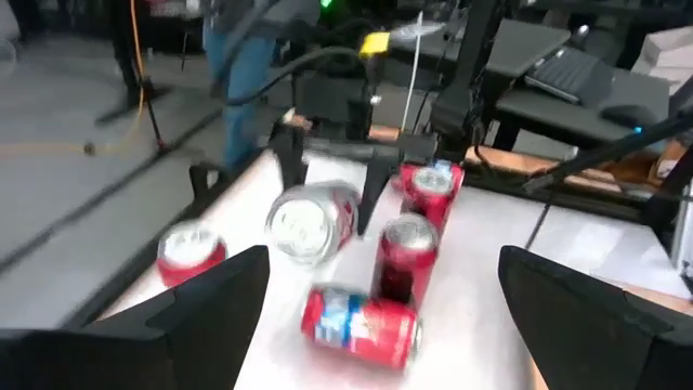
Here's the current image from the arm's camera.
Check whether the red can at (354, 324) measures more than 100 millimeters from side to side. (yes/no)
No.
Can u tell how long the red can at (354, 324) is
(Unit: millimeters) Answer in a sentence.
The true length of the red can at (354, 324), not its pixel size, is 120 millimeters.
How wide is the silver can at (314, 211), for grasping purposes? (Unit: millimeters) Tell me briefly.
The width of the silver can at (314, 211) is 72 millimeters.
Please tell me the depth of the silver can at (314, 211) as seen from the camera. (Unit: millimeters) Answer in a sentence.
The image puts the silver can at (314, 211) at a depth of 263 millimeters.
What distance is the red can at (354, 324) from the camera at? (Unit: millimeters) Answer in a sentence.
From the lens, the red can at (354, 324) is about 350 millimeters away.
